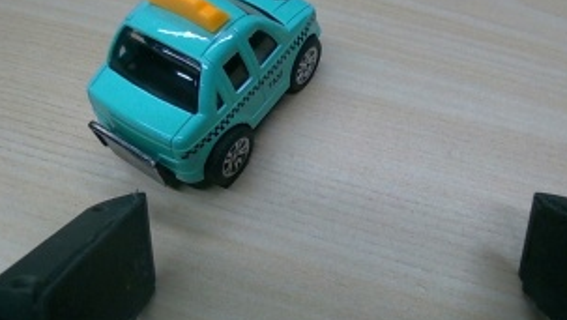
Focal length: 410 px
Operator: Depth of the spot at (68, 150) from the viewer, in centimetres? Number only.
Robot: 12
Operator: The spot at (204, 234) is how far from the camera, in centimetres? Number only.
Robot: 10
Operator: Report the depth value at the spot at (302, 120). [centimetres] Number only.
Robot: 12
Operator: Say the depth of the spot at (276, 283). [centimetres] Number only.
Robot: 10
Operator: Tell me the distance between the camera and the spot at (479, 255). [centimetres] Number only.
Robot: 10
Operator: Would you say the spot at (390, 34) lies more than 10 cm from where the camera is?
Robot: Yes
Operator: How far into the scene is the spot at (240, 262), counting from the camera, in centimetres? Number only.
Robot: 10
